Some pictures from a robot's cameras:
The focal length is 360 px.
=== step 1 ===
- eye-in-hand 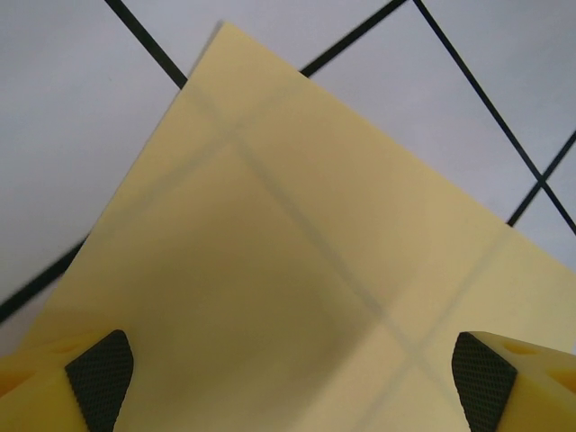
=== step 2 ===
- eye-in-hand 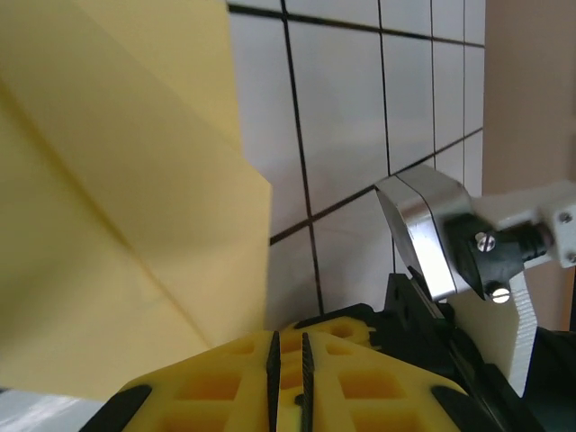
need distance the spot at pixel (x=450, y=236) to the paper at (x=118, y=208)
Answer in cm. ~10.8 centimetres
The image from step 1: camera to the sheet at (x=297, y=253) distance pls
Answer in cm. Somewhere near 11.5 centimetres.
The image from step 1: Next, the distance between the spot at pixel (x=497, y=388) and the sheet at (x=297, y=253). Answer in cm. That's roughly 6.3 centimetres.
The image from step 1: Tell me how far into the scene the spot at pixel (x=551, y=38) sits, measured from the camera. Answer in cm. The spot at pixel (x=551, y=38) sits about 17.0 centimetres away.
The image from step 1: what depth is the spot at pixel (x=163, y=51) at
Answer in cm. Looks like 10.7 centimetres.
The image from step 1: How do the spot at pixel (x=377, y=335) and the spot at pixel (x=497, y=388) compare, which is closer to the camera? I'd say the spot at pixel (x=497, y=388).
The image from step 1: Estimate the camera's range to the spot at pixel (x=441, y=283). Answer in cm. Roughly 13.4 centimetres.
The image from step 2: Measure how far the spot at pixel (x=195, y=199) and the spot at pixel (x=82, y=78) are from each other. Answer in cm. My estimate is 5.3 centimetres.
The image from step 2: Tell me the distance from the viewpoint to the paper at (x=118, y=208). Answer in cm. Looks like 11.3 centimetres.
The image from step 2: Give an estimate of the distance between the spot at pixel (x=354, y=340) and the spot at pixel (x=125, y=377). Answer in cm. Around 8.8 centimetres.
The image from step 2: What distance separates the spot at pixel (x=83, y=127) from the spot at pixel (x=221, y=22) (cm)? 6.9 centimetres
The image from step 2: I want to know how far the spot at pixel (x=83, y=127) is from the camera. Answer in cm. 10.3 centimetres, roughly.
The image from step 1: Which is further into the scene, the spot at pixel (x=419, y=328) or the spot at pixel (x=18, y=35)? I'd go with the spot at pixel (x=419, y=328).
